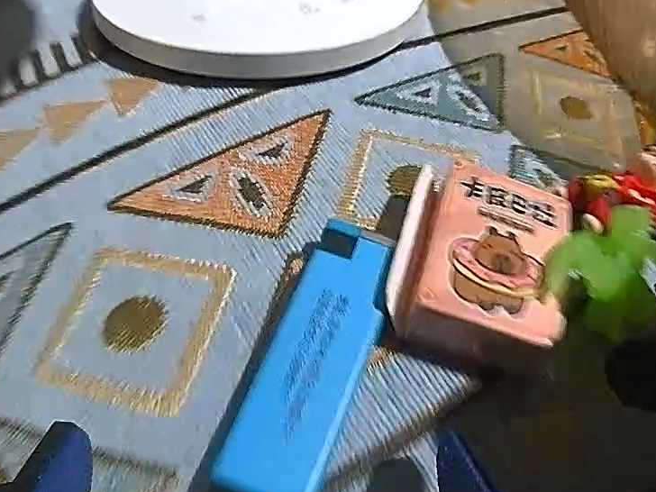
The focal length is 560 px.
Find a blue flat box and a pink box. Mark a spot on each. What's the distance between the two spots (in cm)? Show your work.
Blue flat box: at (301, 385), depth ≈ 12.6 cm
Pink box: at (482, 267), depth ≈ 13.5 cm
Offset across the image ≈ 5.5 cm
Depth offset = 13.5 - 12.6 = 0.9 cm
Distance = √(offset across the image² + depth offset²) = √(5.5² + 0.9²) = 5.6 cm
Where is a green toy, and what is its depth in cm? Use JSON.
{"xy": [612, 272], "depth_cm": 12.4}
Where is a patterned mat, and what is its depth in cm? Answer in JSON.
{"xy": [139, 240], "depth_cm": 16.3}
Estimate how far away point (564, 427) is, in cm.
13.1
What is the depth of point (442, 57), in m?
0.217
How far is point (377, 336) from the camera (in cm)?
13.6
